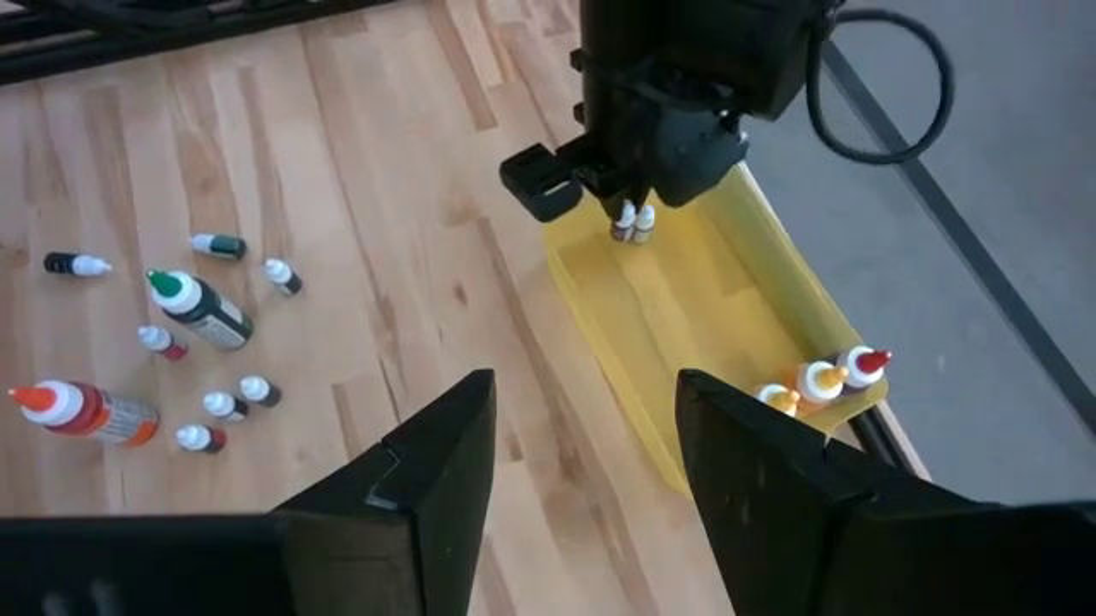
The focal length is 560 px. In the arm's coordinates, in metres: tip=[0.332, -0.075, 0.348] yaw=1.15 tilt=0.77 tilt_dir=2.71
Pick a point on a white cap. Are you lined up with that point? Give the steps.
White cap: pixel (252, 384)
Going straight down, the gripper lands at: (553, 510)
Error right in the picture ≈ -0.232 m
Error up in the picture ≈ 0.087 m
Picture right, in the arm's axes = (cos(yaw), sin(yaw)) = (cos(1.15), sin(1.15)) = (0.408, 0.913)
Picture up, in the arm's axes = (-sin(yaw), cos(yaw)) = (-0.913, 0.408)
Move = error right × picture right + error up × picture up = -0.232 × (0.408, 0.913) + 0.087 × (-0.913, 0.408) = (-0.174, -0.176) m
New position = tip + move = (0.332, -0.075) + (-0.174, -0.176) = (0.158, -0.251) m
Distance to move = √((-0.174)² + (-0.176)²) = 0.247 m
Lined up (within 0.02 m)? 0.247 ≥ 0.02, so no
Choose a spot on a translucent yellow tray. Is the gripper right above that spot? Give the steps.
Translucent yellow tray: pixel (706, 300)
Going straight down, the gripper lands at: (553, 510)
Error right in the picture ≈ 0.141 m
Error up in the picture ≈ 0.182 m
Picture right, in the arm's axes = (cos(yaw), sin(yaw)) = (cos(1.15), sin(1.15)) = (0.408, 0.913)
Picture up, in the arm's axes = (-sin(yaw), cos(yaw)) = (-0.913, 0.408)
Move = error right × picture right + error up × picture up = 0.141 × (0.408, 0.913) + 0.182 × (-0.913, 0.408) = (-0.109, 0.203) m
New position = tip + move = (0.332, -0.075) + (-0.109, 0.203) = (0.223, 0.128) m
Distance to move = √((-0.109)² + 0.203²) = 0.230 m
Lined up (within 0.02 m)? 0.230 ≥ 0.02, so no
